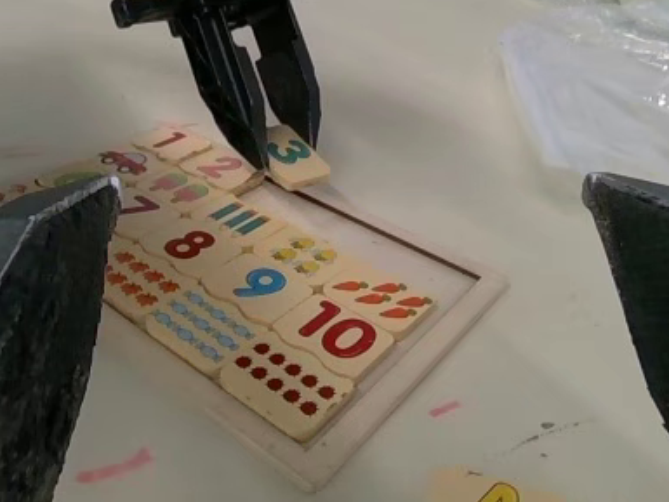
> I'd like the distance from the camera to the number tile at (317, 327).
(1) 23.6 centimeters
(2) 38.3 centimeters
(1) 23.6 centimeters
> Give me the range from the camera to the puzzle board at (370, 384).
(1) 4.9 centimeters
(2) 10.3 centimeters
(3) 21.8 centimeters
(3) 21.8 centimeters
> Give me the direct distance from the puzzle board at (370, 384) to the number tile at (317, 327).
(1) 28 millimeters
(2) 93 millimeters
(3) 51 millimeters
(1) 28 millimeters
